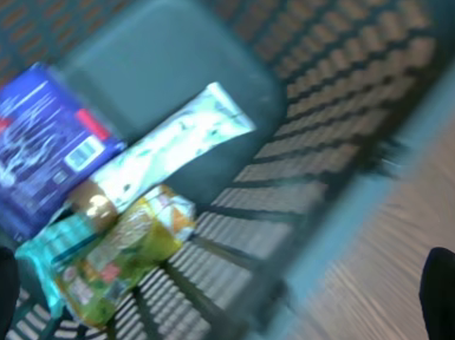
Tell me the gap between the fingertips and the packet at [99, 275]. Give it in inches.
about 10.8 inches
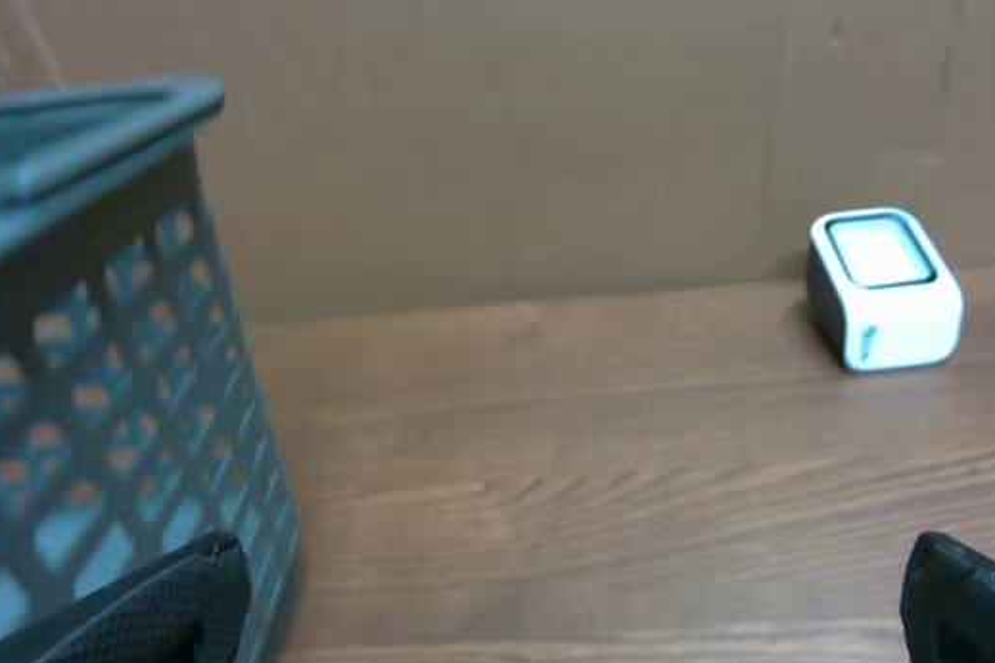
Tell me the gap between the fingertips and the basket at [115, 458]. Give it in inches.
about 7.1 inches
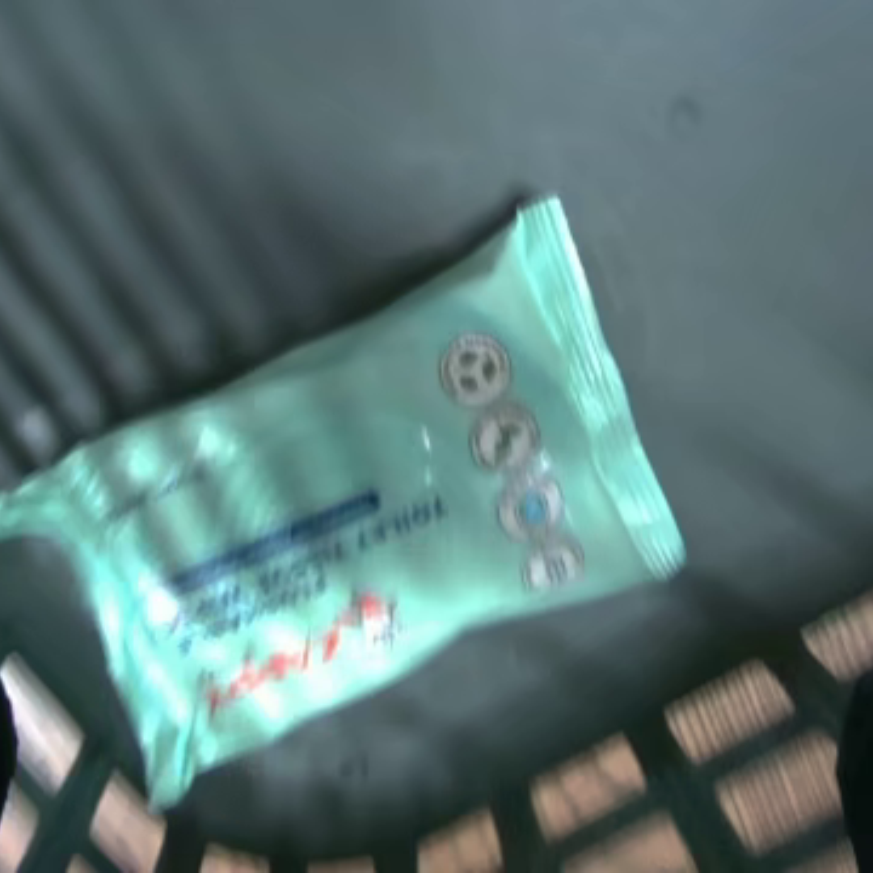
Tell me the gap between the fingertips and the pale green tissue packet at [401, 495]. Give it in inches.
about 2.7 inches
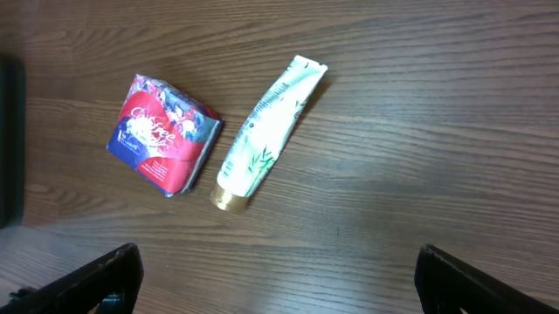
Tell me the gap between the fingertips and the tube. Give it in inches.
about 9.9 inches
